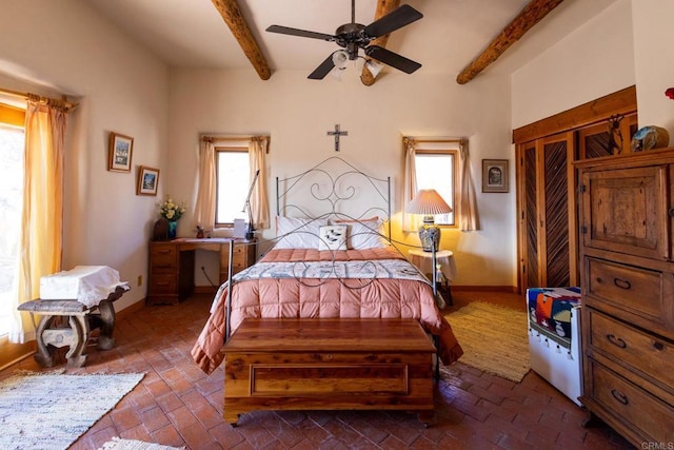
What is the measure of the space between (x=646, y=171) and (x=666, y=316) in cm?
66

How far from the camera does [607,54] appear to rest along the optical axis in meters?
2.79

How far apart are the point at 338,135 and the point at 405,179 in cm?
117

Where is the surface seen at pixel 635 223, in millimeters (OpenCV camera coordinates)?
(1458, -5, 1377)

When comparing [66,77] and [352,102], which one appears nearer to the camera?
[66,77]

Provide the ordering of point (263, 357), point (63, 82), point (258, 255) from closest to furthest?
point (263, 357), point (63, 82), point (258, 255)

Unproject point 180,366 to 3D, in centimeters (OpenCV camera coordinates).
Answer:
(-123, 111, 222)

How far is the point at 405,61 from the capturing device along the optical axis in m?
2.27

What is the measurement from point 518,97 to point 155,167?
5.15 metres

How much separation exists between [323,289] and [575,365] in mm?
1660

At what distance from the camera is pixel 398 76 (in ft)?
13.6

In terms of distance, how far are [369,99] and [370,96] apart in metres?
0.05

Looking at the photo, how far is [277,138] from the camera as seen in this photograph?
162 inches

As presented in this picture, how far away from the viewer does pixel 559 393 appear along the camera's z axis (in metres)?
1.88

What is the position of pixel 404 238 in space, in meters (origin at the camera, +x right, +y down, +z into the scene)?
(1.01, 0.20, 4.19)

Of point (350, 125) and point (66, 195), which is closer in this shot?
point (66, 195)

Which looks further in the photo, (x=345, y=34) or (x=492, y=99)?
(x=492, y=99)

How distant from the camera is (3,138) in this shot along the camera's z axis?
7.42 feet

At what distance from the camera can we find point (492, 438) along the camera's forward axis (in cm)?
152

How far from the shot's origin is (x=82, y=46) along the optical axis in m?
2.68

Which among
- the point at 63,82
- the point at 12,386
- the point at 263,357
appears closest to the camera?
the point at 263,357

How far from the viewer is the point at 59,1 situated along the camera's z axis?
2.43m

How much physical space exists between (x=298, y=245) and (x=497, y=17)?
3.21m
